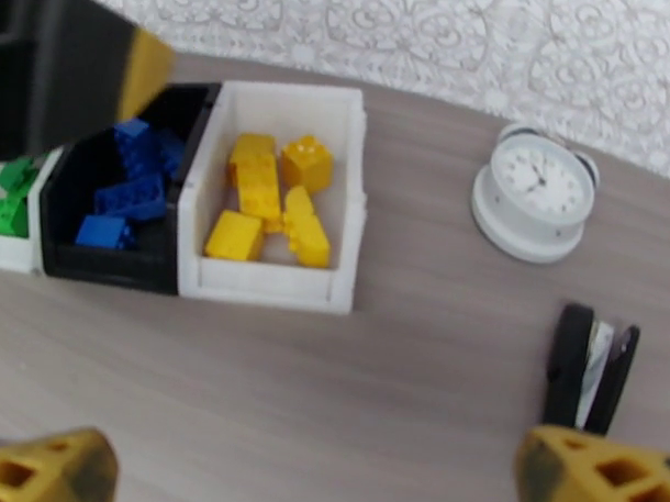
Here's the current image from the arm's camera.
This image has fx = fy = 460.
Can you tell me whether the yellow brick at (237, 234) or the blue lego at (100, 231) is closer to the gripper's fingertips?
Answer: the yellow brick
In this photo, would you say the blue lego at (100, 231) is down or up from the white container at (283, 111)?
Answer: down
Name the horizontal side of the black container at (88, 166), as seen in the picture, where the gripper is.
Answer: right
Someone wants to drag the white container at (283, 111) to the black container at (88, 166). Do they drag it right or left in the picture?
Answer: left
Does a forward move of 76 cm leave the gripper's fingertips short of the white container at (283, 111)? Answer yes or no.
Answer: no
